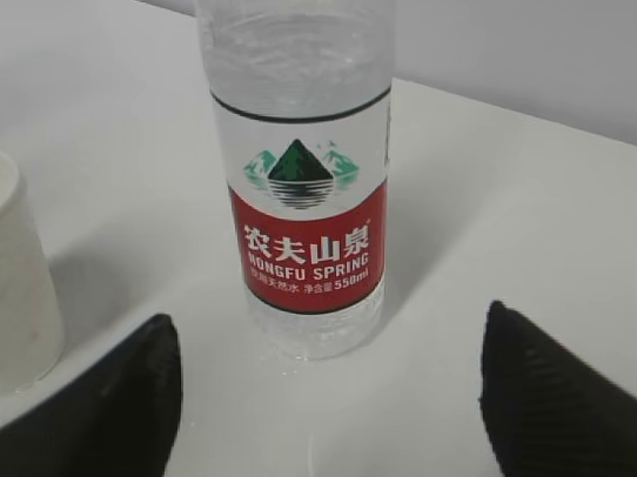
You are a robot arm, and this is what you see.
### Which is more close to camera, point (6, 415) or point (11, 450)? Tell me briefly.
It's point (11, 450).

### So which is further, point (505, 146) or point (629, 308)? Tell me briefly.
Probably point (505, 146).

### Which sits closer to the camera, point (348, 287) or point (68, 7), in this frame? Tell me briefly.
Point (348, 287), by the look of it.

